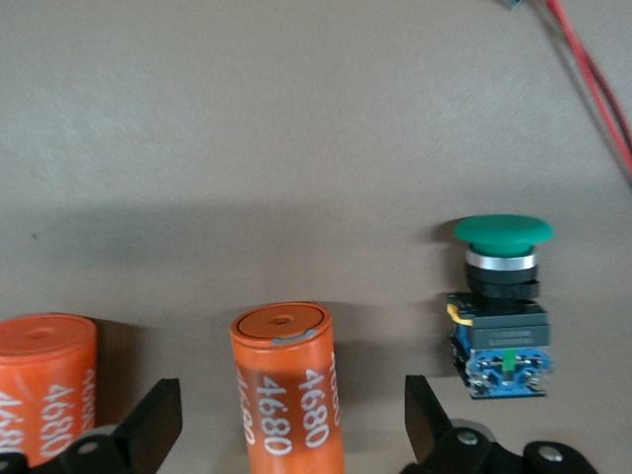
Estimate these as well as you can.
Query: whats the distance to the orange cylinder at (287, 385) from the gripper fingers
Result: ~11mm
